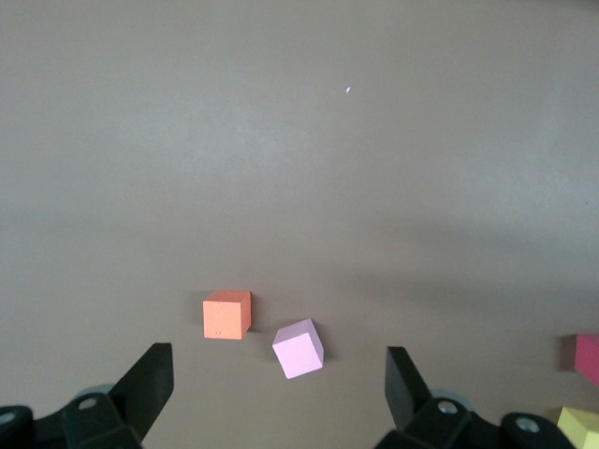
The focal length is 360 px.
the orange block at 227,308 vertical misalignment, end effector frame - 4 in down
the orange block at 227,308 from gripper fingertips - 16 in
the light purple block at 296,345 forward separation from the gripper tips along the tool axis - 15 in
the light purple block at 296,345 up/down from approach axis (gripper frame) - 6 in down
